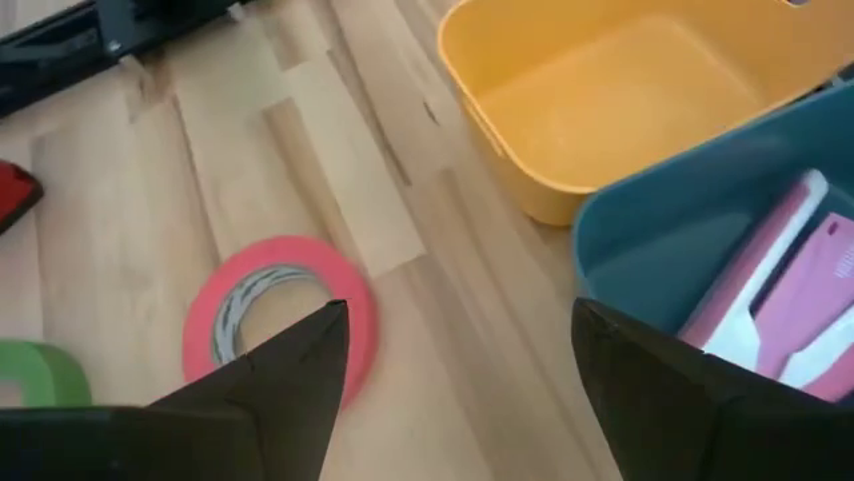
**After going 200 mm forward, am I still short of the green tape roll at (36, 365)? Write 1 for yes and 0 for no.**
0

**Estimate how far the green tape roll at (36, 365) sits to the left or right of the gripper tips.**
258 mm to the left

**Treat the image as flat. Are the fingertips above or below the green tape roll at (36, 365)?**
above

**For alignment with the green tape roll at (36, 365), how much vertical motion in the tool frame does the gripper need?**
114 mm down

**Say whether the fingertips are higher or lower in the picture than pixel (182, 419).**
higher

